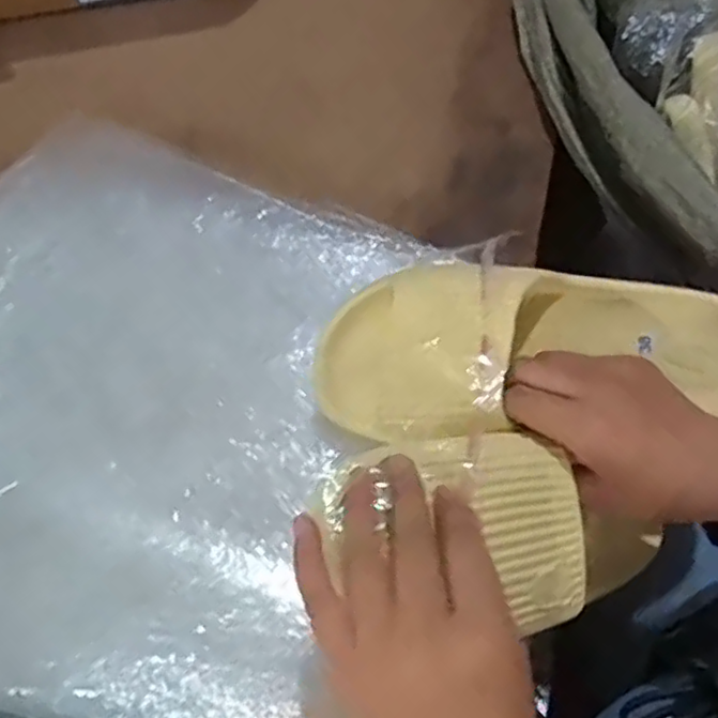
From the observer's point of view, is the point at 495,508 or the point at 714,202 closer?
the point at 495,508

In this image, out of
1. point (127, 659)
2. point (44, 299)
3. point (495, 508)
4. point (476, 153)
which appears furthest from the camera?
point (476, 153)

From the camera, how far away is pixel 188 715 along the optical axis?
37.1 cm

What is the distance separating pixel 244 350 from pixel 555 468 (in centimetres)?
22.5

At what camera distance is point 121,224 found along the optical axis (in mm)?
515

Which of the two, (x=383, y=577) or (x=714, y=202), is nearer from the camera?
(x=383, y=577)

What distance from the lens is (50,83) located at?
64.2 cm

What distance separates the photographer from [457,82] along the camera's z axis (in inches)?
24.17

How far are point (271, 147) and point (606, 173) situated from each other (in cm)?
28.2

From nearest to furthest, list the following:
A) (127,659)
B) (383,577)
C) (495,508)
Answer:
(383,577) → (495,508) → (127,659)

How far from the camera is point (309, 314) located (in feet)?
1.561

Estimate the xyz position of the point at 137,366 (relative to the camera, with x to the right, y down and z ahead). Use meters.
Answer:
(-0.142, 0.004, 0.481)

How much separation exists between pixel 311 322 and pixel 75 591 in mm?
203

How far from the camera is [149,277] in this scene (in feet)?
1.642

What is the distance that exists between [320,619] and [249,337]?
0.750 feet

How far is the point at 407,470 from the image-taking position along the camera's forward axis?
31.7 cm

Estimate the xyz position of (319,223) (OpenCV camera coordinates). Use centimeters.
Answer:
(-2.7, -9.8, 51.7)

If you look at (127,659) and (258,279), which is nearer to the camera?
(127,659)

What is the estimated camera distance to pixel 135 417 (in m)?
0.467

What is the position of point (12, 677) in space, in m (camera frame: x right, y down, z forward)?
(-0.168, 0.156, 0.374)

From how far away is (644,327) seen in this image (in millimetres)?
389

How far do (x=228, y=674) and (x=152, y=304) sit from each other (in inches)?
9.43

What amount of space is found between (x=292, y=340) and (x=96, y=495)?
0.147 m
